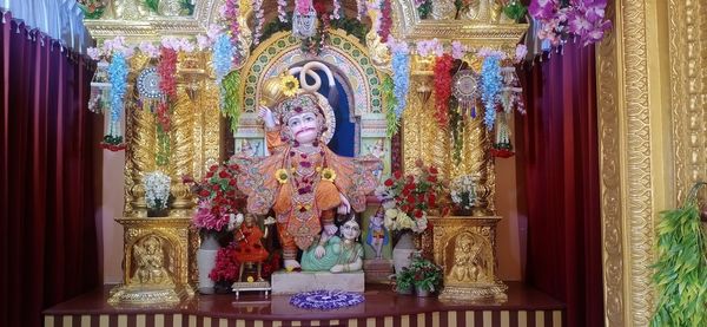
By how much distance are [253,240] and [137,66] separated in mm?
1925

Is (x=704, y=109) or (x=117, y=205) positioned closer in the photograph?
(x=704, y=109)

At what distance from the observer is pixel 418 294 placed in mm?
5594

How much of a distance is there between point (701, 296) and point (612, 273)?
29.2 inches

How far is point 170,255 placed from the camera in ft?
19.2

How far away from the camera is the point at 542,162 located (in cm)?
598

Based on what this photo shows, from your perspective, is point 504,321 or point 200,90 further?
point 200,90

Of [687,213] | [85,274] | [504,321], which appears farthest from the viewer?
[85,274]

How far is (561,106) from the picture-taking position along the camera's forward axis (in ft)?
17.6

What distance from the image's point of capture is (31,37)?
5.12m

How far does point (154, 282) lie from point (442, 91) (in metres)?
3.16

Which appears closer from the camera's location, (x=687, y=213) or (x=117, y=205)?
(x=687, y=213)

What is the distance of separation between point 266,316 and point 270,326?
0.25 feet

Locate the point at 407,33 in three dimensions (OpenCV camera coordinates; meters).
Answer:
(0.51, -1.22, 5.91)

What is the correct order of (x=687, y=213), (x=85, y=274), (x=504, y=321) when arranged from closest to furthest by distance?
1. (x=687, y=213)
2. (x=504, y=321)
3. (x=85, y=274)

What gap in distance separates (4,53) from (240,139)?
7.95 feet

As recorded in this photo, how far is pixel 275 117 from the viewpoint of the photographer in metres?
6.36

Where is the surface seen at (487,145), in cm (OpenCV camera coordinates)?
(130, -17, 610)

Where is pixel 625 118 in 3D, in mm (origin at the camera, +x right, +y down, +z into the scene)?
(1598, -263, 3691)

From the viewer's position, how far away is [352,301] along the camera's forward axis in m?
5.29

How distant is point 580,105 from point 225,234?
3.32 meters

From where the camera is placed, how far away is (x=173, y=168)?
606cm

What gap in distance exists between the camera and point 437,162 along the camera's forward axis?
6277 millimetres
